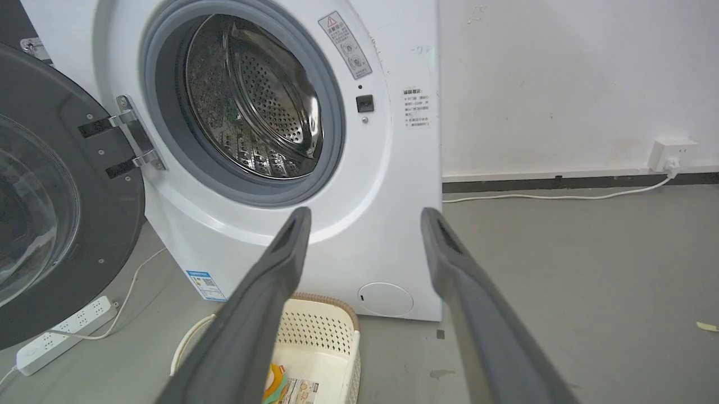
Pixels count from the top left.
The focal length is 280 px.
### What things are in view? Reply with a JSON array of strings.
["washing machine", "laundry basket", "power strip", "wall socket", "cable"]

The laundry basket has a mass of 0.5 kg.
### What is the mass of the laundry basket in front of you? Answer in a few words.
0.5 kg

### How long would a straight line from the washing machine door located at (x=50, y=208) to the cream laundry basket located at (x=331, y=325) be?
~0.499 m

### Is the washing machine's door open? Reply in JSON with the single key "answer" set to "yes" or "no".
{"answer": "yes"}

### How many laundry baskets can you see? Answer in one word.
One

### Is the cream laundry basket located at (x=331, y=325) nearer to the camera than pixel (x=475, y=162), or the other way round?
the cream laundry basket located at (x=331, y=325)

